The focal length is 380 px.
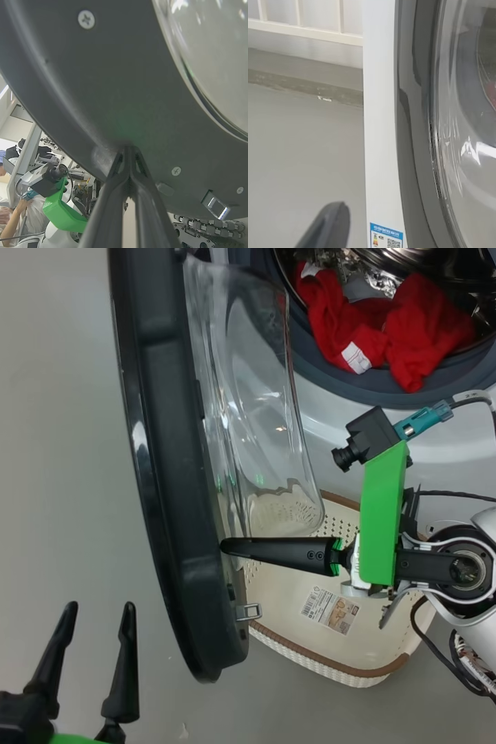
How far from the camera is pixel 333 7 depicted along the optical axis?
55.41 inches

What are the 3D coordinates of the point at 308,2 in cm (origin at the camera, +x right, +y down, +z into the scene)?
(-21.5, -42.3, 143.8)

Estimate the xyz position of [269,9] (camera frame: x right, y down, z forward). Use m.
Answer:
(-0.368, -0.412, 1.507)

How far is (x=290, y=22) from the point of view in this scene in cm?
149.8

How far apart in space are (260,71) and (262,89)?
0.525ft

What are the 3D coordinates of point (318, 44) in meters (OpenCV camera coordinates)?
(-0.201, -0.300, 1.554)

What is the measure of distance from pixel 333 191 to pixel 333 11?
2.321ft

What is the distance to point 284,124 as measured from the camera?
139.1 centimetres

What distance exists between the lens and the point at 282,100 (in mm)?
1575

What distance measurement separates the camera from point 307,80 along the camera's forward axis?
1459mm

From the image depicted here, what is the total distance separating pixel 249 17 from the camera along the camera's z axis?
155.6 centimetres

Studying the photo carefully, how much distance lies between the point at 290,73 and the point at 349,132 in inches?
14.05

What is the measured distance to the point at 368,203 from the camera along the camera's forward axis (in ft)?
2.181

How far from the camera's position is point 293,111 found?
4.847 ft

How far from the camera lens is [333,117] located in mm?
1428
